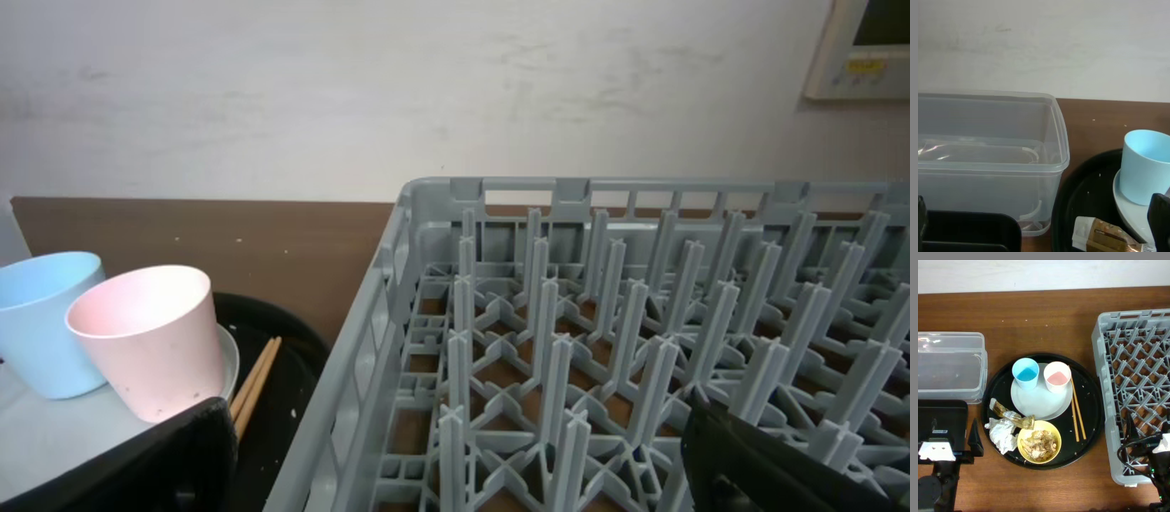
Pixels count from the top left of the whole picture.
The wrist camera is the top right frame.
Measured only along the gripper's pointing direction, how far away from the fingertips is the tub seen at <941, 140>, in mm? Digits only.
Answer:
293
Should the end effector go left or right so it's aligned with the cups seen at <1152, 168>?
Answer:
right
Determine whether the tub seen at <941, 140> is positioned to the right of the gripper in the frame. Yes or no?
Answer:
no
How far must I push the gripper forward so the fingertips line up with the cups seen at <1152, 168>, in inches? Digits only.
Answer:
6.0
